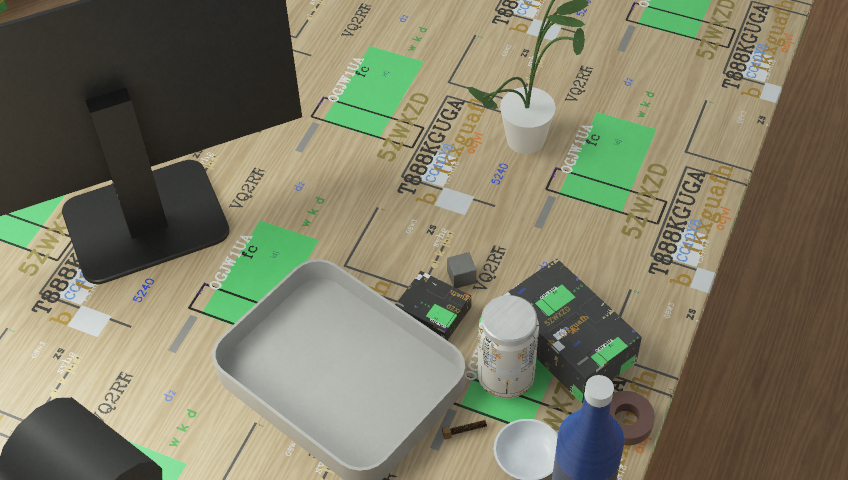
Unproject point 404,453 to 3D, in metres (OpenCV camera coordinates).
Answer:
(-0.025, 0.276, 1.670)

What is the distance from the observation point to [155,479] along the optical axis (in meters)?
1.174

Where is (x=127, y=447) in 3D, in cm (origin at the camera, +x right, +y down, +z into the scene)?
(-26.4, 18.5, 115.3)

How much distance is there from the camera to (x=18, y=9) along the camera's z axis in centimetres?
323.7

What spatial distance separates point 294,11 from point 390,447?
2.767 feet

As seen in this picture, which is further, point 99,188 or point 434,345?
point 99,188

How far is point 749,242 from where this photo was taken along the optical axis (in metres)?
2.769

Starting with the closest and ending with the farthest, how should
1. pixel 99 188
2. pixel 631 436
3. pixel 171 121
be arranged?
pixel 631 436, pixel 171 121, pixel 99 188

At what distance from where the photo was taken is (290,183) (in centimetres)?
195.7

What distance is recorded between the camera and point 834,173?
287.8 centimetres

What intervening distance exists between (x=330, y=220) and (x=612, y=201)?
16.52 inches

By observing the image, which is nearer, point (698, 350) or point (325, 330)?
point (325, 330)

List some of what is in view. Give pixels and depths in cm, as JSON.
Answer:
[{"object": "tray", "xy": [340, 370], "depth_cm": 175.3}, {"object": "bowl", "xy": [526, 449], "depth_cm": 167.5}]

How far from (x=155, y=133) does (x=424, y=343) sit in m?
0.470

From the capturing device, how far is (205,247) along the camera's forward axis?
1882 millimetres

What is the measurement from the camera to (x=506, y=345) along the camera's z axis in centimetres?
161.9

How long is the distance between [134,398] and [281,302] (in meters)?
0.241

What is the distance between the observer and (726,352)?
8.546 feet
